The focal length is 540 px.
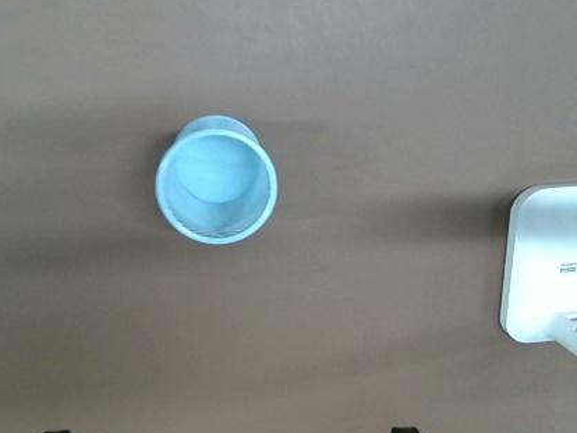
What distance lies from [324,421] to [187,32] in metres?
0.425

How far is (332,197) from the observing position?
51.8cm

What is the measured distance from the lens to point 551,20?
0.494 metres

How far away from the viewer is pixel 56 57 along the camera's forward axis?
45.5cm

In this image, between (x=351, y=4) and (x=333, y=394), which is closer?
(x=351, y=4)

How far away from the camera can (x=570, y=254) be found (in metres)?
0.543

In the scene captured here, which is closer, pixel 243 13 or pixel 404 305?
pixel 243 13

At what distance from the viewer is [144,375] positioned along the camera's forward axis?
550 mm

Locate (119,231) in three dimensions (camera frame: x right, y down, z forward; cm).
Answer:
(-16.0, 1.5, 50.4)

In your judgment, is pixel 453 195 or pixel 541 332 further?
pixel 541 332

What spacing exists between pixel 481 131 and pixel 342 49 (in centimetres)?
15.4

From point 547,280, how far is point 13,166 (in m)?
0.525

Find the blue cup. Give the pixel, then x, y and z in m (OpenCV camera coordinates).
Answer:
[218,181], at (-0.065, -0.032, 0.494)

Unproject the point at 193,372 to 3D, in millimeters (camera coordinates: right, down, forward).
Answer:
(-100, 164, 555)

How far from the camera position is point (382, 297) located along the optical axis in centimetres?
55.5

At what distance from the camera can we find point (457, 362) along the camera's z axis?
1.931ft

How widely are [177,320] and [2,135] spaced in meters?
0.236

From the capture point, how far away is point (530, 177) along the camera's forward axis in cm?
53.5
